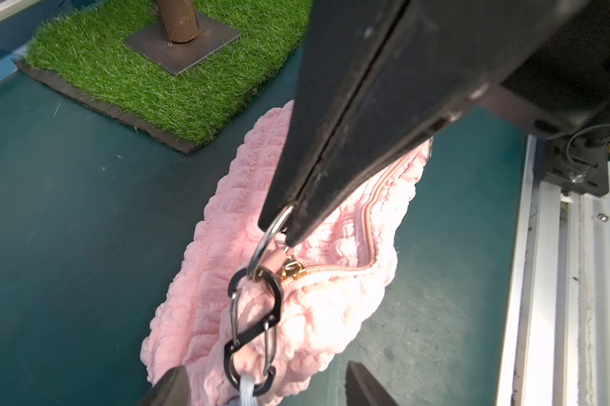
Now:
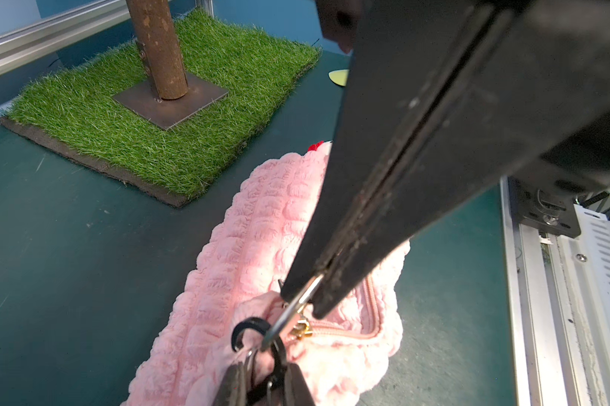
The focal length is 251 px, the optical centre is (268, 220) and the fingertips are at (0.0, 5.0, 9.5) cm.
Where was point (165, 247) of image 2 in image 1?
[174, 191]
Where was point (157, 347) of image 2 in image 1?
[172, 291]
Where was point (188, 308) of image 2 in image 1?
[198, 256]
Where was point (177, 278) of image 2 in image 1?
[187, 227]
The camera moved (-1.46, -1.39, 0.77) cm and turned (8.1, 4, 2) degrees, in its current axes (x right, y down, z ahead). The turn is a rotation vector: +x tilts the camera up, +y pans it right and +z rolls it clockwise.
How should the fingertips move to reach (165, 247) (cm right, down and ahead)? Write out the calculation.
Match in image 1: (174, 191)
Lens distortion: small, but non-square pixels can throw off triangulation
Estimated depth: about 26.4 cm
Right of the camera: about -10.8 cm
Down from the camera: about 2.6 cm
From the fingertips = (right, down, depth) - fingertips = (-10.8, 2.6, 26.4) - (0.0, 5.0, 9.5) = (-10.8, -2.4, 16.9) cm
Between the fingers? no
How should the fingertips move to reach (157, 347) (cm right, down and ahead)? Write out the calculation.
Match in image 1: (172, 291)
Lens distortion: small, but non-square pixels can throw off triangulation
Estimated depth: about 15.3 cm
Right of the camera: about -6.7 cm
Down from the camera: about 7.2 cm
From the fingertips = (right, down, depth) - fingertips = (-6.7, 7.2, 15.3) - (0.0, 5.0, 9.5) = (-6.7, 2.2, 5.8) cm
Between the fingers? no
